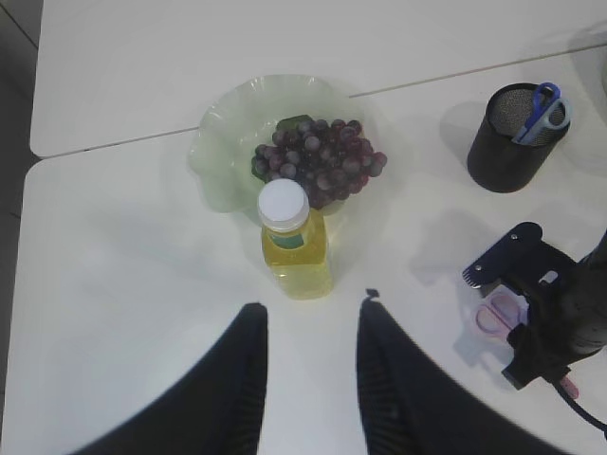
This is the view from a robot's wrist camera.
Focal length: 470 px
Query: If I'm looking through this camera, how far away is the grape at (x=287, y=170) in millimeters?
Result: 537mm
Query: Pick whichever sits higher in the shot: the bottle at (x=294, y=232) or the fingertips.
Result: the bottle at (x=294, y=232)
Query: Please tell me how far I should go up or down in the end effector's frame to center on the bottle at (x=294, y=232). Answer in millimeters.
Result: down by 79mm
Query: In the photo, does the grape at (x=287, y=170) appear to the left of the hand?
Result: yes
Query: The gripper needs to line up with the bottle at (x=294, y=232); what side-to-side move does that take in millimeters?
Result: left by 12mm
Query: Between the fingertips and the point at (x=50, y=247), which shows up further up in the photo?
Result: the point at (x=50, y=247)
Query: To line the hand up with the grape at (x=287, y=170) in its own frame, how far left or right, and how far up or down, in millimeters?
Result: left by 24mm, down by 71mm
